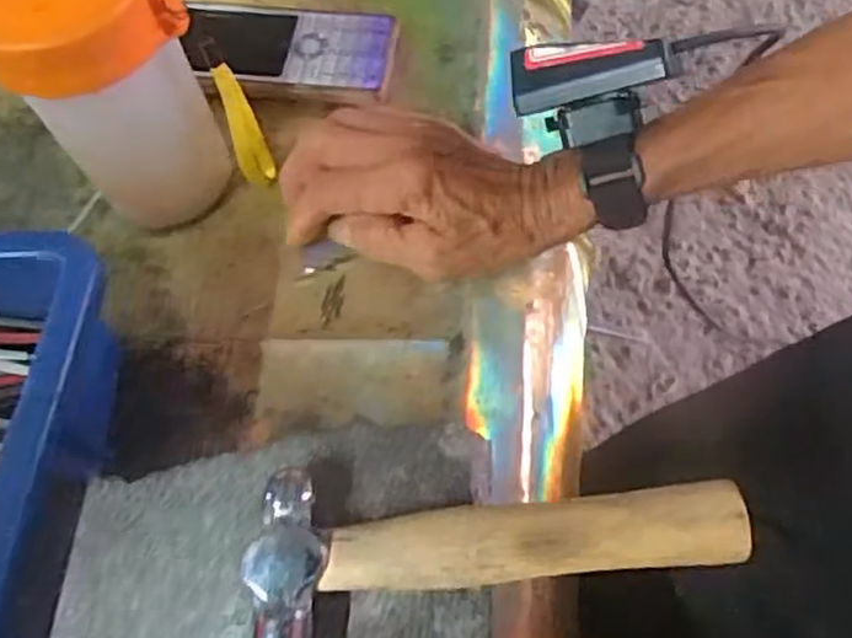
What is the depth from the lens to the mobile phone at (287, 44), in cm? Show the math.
Edge pixels: (181, 44), (393, 56)
True size across the line of sight ≈ 11.1 cm
Size in the image = √((393 − 181)² + (56 − 44)²) = 212 px
Focal length ≈ 830 px
Depth = focal length × true size ÷ size in the image = 830 × 11.1 ÷ 212 = 43.5 cm
